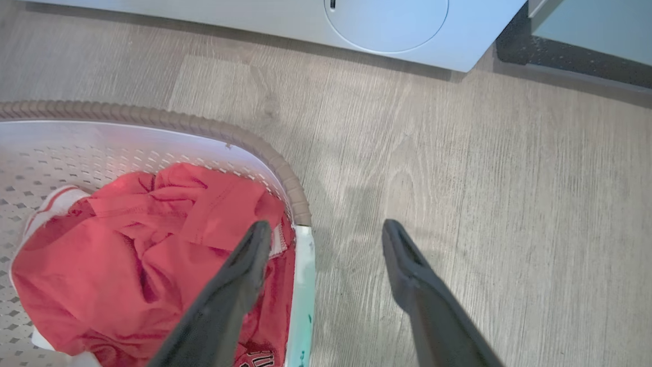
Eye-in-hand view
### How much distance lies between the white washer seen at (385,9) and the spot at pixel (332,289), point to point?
About 0.278 m

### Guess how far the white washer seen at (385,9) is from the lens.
About 0.244 m

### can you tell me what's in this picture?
a gripper's two dark fingers reach over a light wood-look floor, next to a basket with red fabric in it and the bottom edge of a white appliance.

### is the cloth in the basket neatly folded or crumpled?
crumpled up

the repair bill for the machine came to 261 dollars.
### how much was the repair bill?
the repair bill was 261 dollars.

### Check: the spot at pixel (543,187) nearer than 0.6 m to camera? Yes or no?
Yes

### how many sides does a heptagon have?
seven sides

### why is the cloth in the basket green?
it's not green, it's red

